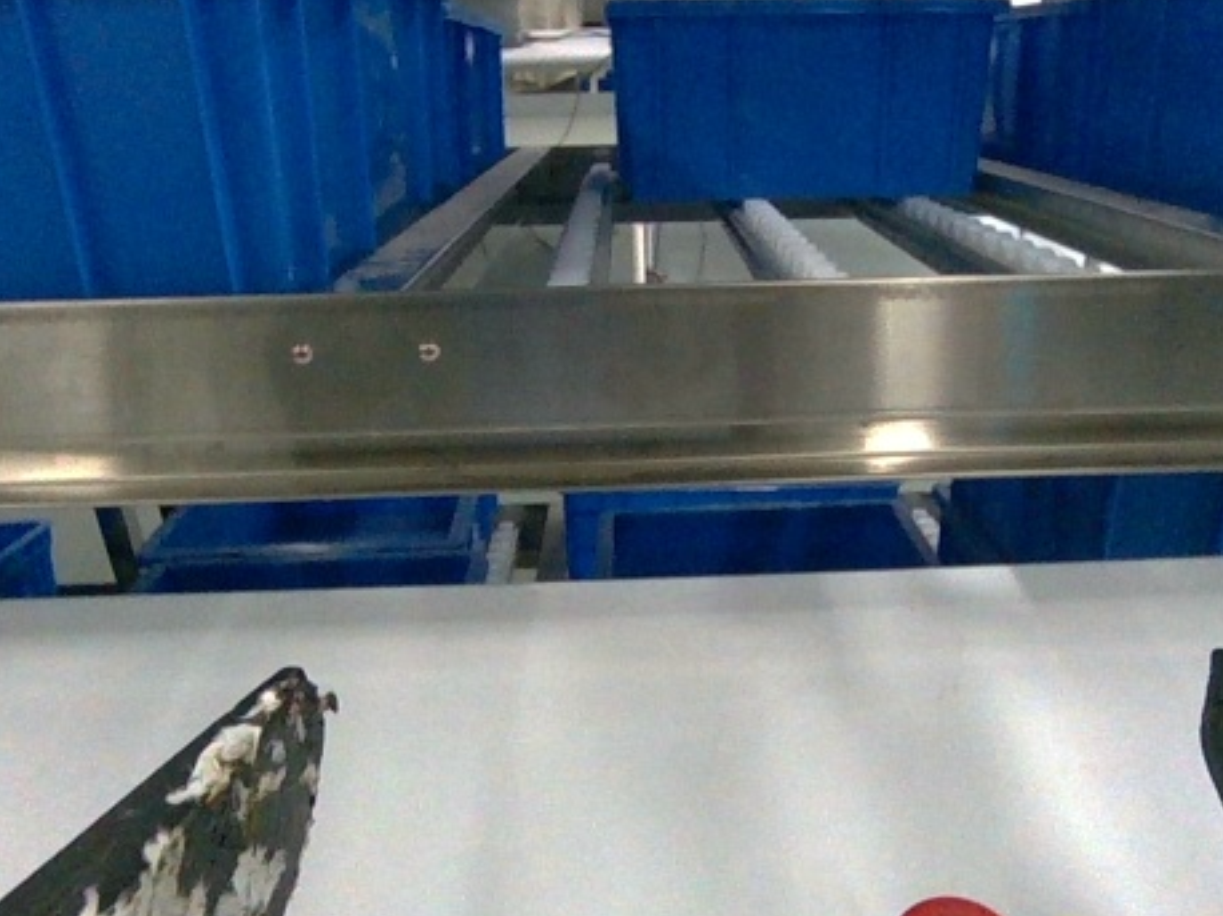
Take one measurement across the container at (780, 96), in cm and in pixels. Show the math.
Actual size ~ 32.0 cm
Edges: (618, 96), (984, 96)
Apparent size = 984 - 618 = 366 px
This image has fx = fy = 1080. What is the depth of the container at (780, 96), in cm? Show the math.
Depth = focal length * actual size / apparent size = 1080 * 32.0 / 366 = 94.4 cm
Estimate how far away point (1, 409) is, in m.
0.48
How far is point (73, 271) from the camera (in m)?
0.47
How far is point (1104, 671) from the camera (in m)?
0.52
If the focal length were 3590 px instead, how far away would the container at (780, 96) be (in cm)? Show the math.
Depth = focal length * actual size / apparent size = 3590 * 32.0 / 366 = 313.9 cm
